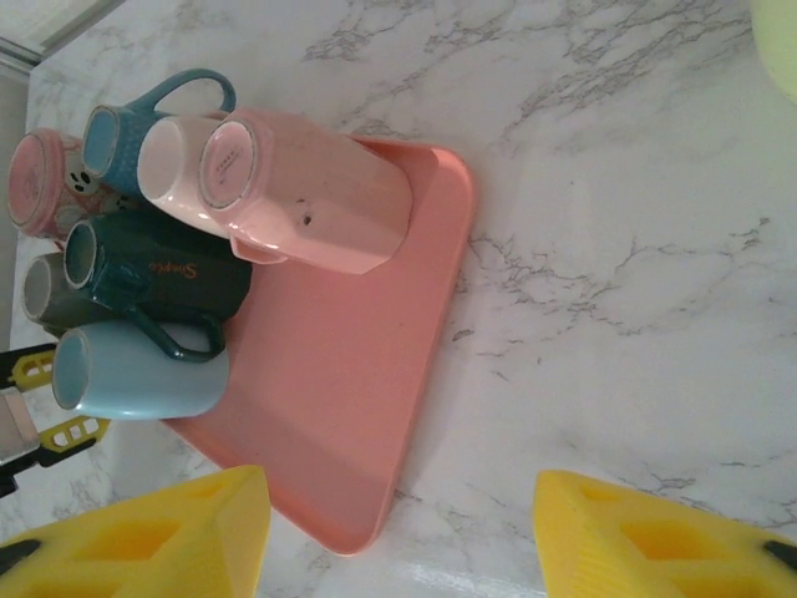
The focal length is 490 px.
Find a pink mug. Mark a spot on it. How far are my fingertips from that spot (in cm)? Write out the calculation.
Where the fingertips would meet: pixel (401, 492), depth ≈ 9.3 cm
Pink mug: pixel (294, 189), depth ≈ 24.5 cm
Forward = object depth - fingertip depth = 24.5 - 9.3 = 15.2 cm
Right of the fingertips ≈ -5.2 cm
Down from the fingertips ≈ -9.3 cm
Total distance = sqrt(forward^2 + right^2 + down^2) = sqrt(15.2^2 + (-5.2)^2 + (-9.3)^2) = 18.6 cm
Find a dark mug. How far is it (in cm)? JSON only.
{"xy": [142, 264], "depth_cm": 33.3}
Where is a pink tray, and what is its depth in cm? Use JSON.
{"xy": [333, 349], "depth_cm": 34.6}
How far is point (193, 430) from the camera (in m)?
0.421
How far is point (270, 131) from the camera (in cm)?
23.8
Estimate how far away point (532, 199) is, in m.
0.277
